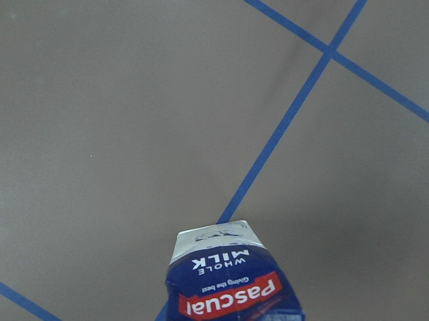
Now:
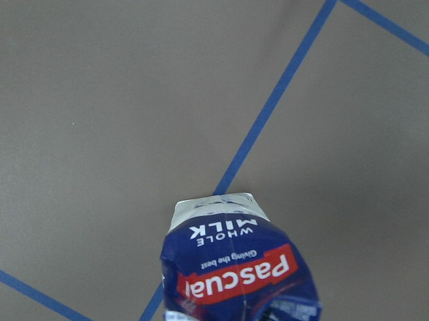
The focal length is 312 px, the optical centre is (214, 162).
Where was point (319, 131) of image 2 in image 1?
[312, 172]
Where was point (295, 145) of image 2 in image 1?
[291, 183]
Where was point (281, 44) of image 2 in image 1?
[281, 94]
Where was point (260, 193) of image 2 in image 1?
[258, 226]
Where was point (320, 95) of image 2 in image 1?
[314, 140]
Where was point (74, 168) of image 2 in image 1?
[88, 196]
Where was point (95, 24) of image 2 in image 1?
[117, 68]
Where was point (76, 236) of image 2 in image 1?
[85, 260]
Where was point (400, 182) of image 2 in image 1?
[384, 221]
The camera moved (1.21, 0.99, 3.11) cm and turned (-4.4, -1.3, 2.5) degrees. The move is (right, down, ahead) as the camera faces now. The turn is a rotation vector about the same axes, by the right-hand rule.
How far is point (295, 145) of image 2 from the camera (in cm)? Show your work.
In image 1: (291, 183)
Lens distortion: small
Without the rotation = (291, 183) rotated by (4.4, 1.3, -2.5) degrees = (299, 156)
Parallax in y = 156 − 145 = 11 px
Pixels from centre = 156 − 162 = -6 px
Depth = (focal length × move down − pixels from centre × move ahead) / parallax = (312 × 0.99 − (-6) × 3.11) / 11 = (308.88 − (-18.66)) / 11 = 327.54 / 11 = 29.8 cm
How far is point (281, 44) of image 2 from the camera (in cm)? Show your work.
In image 1: (281, 94)
Lens distortion: small
Without the rotation = (281, 94) rotated by (4.4, 1.3, -2.5) degrees = (286, 65)
Parallax in y = 65 − 44 = 21 px
Pixels from centre = 65 − 162 = -97 px
Depth = (focal length × move down − pixels from centre × move ahead) / parallax = (312 × 0.99 − (-97) × 3.11) / 21 = (308.88 − (-301.67)) / 21 = 610.55 / 21 = 29.1 cm
